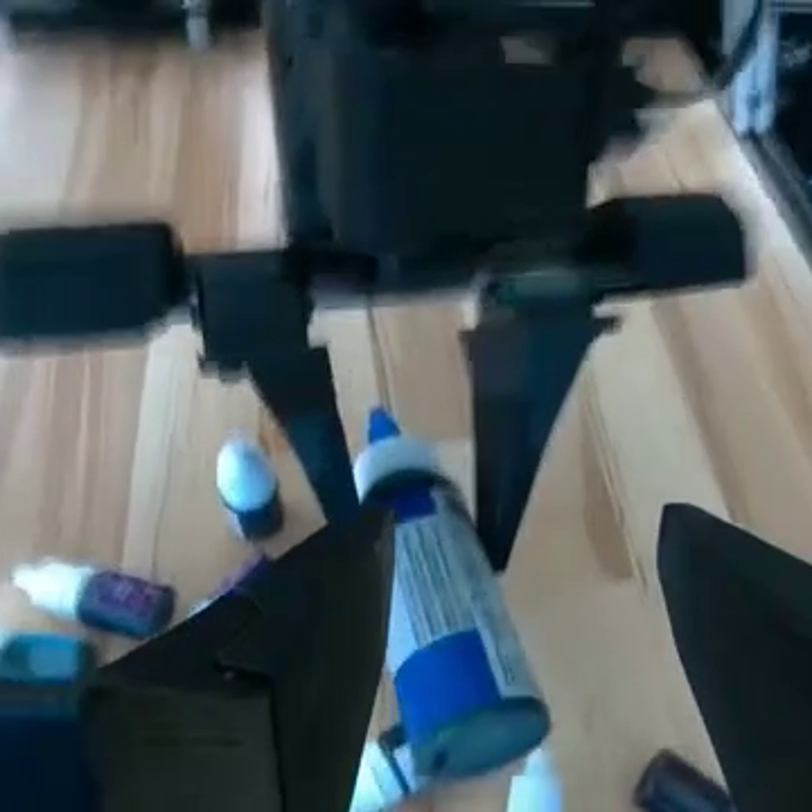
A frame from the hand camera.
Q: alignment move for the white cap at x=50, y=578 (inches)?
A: Left 5.7 in and down 2.8 in
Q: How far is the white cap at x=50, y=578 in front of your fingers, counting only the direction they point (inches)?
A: About 3.9 in
